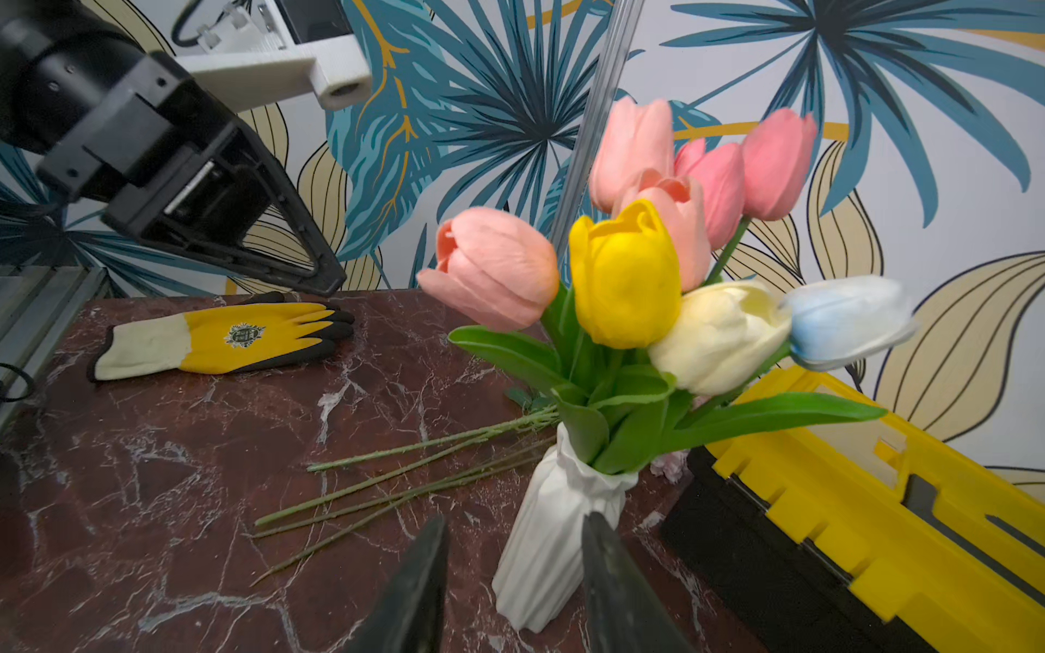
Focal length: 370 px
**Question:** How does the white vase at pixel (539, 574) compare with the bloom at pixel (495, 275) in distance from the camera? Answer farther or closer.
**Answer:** Farther.

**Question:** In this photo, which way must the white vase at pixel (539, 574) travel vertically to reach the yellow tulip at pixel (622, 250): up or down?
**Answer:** Up.

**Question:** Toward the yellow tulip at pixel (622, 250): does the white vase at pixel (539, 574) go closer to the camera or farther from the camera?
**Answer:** Closer.

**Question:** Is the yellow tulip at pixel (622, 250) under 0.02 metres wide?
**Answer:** No.

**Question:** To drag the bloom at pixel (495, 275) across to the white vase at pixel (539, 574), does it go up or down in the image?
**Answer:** Down.

